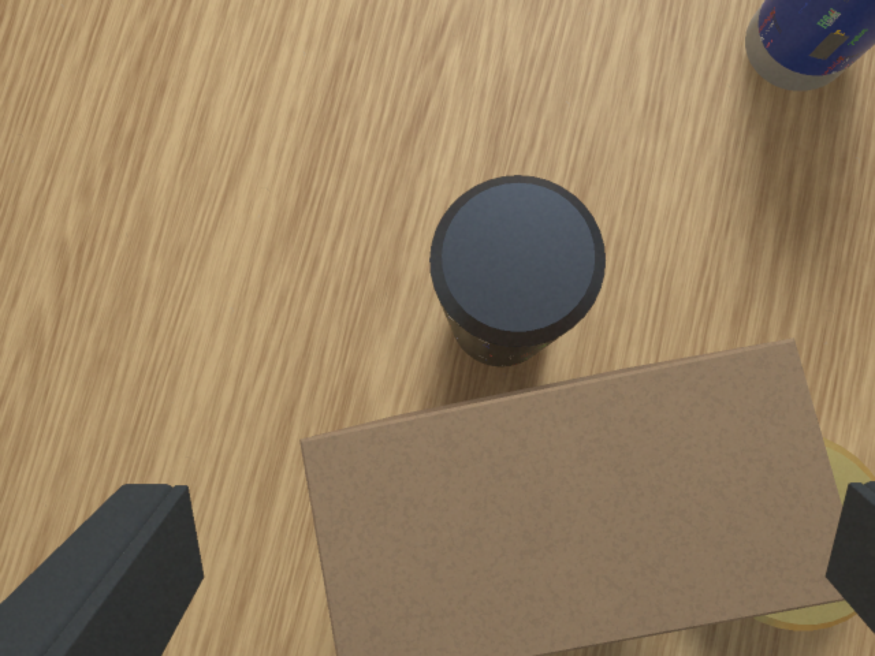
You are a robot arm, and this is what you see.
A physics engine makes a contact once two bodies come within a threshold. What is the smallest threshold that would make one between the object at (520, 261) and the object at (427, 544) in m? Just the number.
0.013
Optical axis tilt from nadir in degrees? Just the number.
8
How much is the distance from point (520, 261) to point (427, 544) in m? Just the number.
0.083
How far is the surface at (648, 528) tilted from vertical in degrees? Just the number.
90
